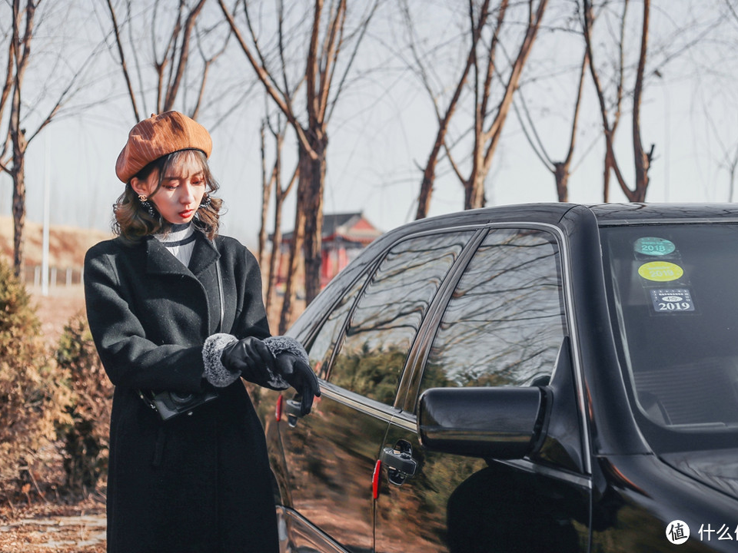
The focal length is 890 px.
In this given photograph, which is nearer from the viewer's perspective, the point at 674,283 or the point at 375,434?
the point at 674,283

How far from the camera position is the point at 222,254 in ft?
8.97

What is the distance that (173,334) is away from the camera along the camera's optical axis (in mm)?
2573

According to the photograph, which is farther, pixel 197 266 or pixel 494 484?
pixel 197 266

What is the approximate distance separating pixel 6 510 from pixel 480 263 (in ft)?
13.7

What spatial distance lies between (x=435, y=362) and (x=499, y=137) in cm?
603

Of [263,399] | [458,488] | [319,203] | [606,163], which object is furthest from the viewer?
[606,163]

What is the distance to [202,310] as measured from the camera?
263cm

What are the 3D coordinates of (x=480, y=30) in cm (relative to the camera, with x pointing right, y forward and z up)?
(93, 738, 205)

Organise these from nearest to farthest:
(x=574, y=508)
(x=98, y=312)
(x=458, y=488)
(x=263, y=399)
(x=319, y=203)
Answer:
(x=574, y=508) → (x=458, y=488) → (x=98, y=312) → (x=263, y=399) → (x=319, y=203)

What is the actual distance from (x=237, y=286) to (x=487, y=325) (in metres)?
0.83

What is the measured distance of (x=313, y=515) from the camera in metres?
2.86

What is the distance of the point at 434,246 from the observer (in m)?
2.84

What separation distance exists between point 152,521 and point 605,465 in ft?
4.52

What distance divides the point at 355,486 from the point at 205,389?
1.70ft

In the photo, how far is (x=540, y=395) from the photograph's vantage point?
6.03ft

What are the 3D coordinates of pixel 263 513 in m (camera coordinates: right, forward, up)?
(-0.31, 2.62, -0.70)

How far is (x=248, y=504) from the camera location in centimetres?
260

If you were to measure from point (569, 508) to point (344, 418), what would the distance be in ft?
3.79

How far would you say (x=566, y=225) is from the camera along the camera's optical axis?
2210 mm

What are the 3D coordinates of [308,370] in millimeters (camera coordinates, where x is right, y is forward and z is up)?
(-157, 2319, -246)

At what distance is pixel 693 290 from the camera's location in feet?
6.83
